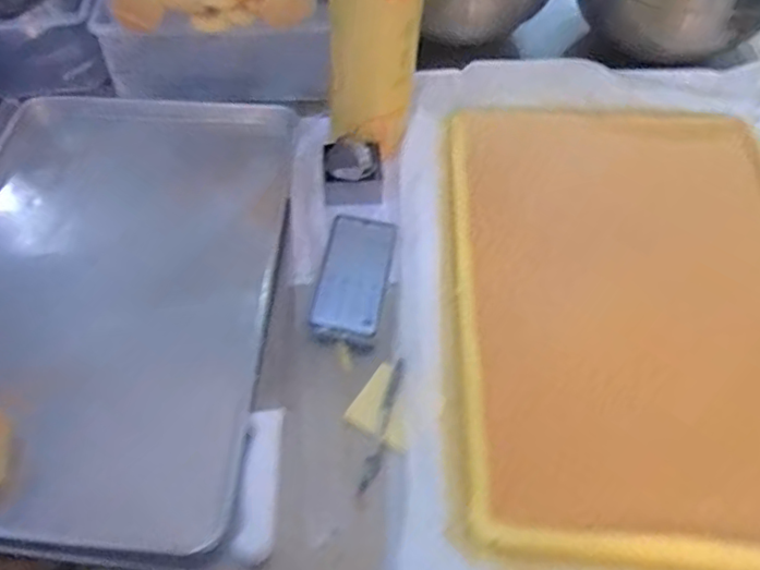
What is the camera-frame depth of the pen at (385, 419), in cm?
63.8
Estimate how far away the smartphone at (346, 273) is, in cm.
74.9
